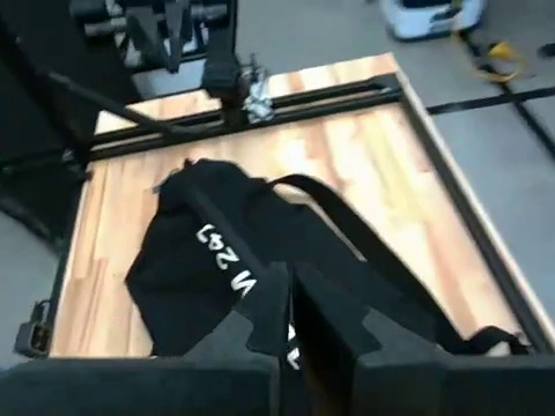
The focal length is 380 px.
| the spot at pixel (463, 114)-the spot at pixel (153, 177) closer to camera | The spot at pixel (153, 177) |
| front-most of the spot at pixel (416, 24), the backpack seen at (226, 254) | The backpack seen at (226, 254) |
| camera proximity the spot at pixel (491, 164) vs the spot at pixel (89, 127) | The spot at pixel (89, 127) |
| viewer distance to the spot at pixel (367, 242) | 65 centimetres |
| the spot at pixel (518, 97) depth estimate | 214 centimetres |
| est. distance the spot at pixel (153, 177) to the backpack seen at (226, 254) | 40 centimetres |
